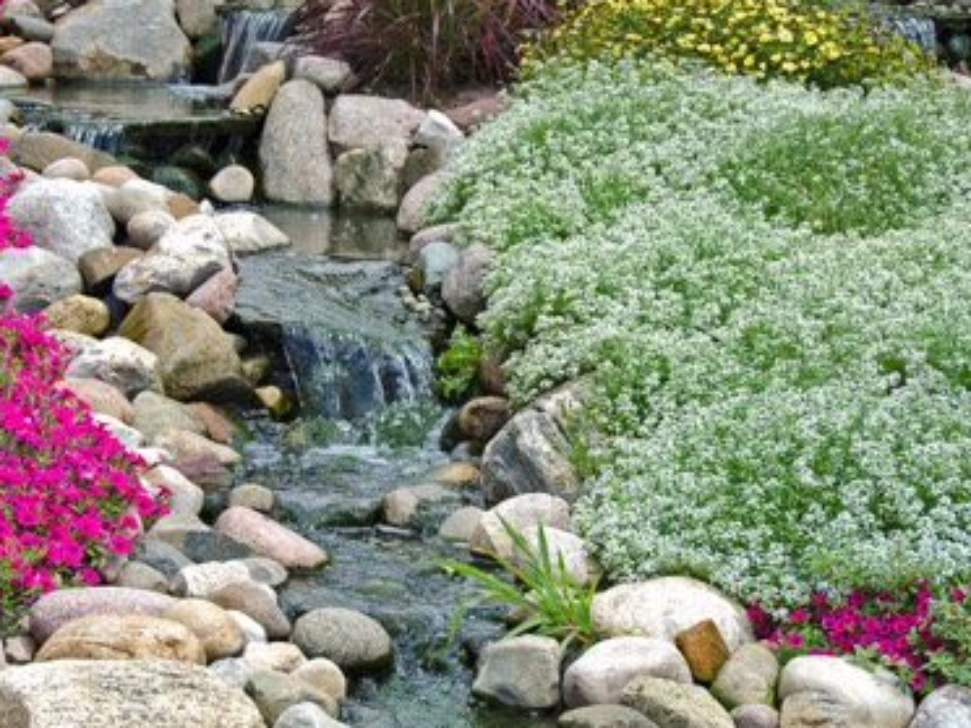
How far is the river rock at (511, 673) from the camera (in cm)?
671.1
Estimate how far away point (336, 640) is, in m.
6.898
